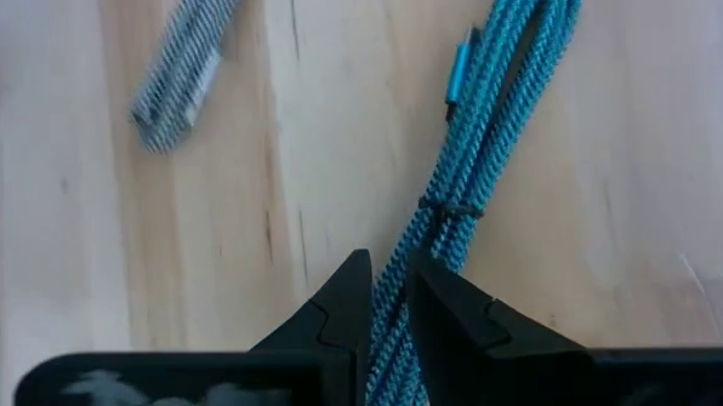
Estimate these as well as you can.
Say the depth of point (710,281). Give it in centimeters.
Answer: Roughly 11 cm.
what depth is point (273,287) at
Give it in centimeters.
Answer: Roughly 14 cm.
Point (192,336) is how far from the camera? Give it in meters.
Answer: Roughly 0.14 m.
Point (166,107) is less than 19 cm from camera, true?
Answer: Yep.
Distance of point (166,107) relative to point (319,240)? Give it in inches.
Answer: Roughly 3 in.
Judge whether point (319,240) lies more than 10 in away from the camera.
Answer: Nope.
